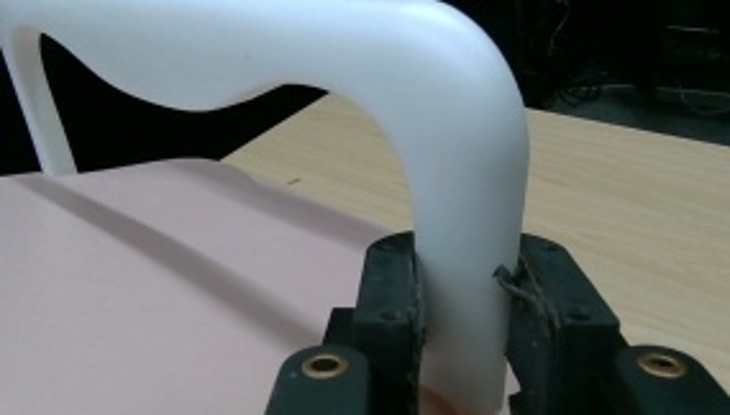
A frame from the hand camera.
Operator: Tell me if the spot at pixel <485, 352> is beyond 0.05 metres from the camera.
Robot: yes
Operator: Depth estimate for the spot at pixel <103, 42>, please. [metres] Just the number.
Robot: 0.157
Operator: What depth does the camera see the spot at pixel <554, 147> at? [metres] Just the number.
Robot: 0.516
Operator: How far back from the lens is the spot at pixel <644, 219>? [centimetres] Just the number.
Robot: 41.3
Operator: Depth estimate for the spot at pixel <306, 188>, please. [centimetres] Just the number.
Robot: 53.6
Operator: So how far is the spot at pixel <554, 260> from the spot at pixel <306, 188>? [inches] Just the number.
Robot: 17.9
